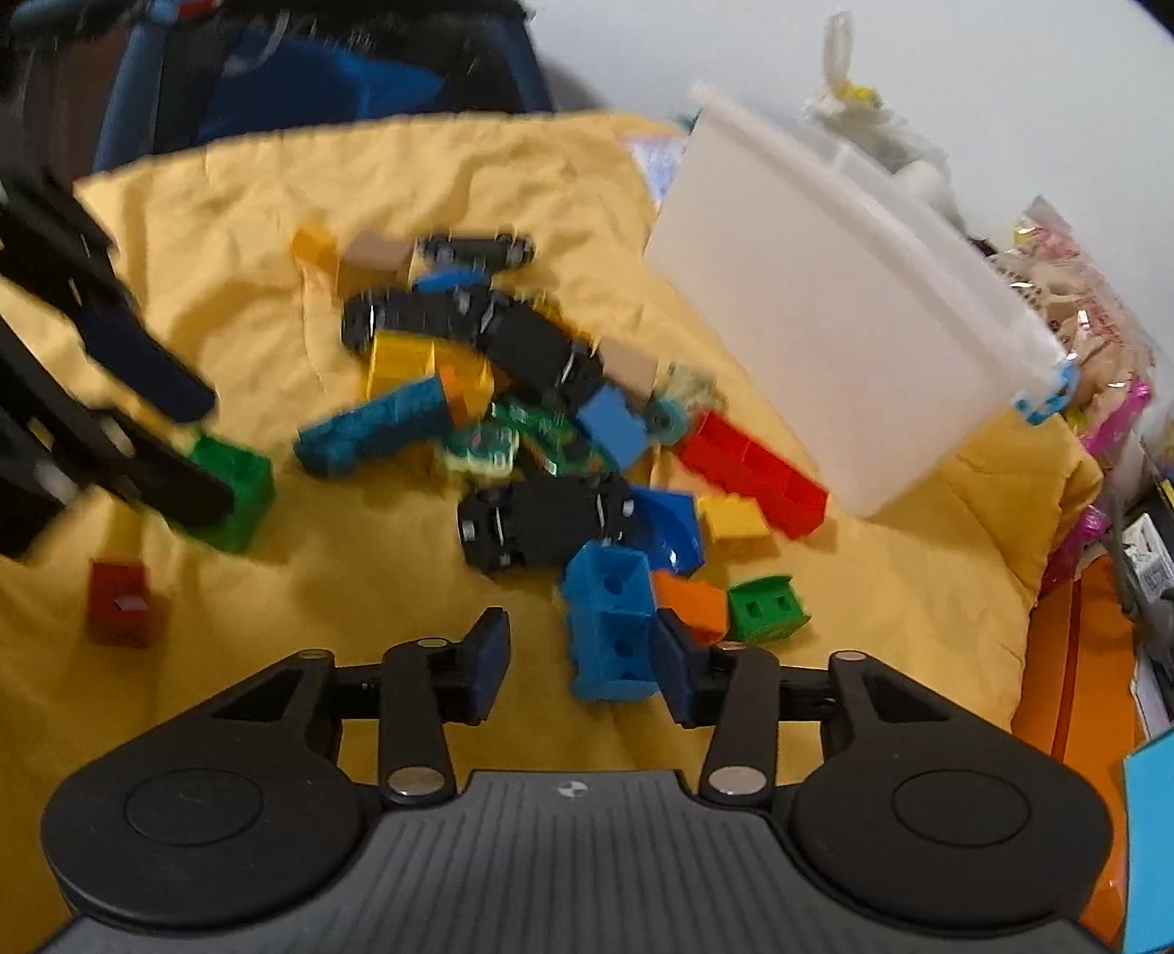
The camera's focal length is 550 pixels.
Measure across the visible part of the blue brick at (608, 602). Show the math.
Actual size ≈ 4.9 cm
Edge pixels: (602, 541), (620, 702)
Size in the image = √((620 − 602)² + (702 − 541)²) = 162 px
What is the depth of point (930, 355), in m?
0.211
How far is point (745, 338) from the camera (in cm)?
30.6
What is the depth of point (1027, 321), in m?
0.265
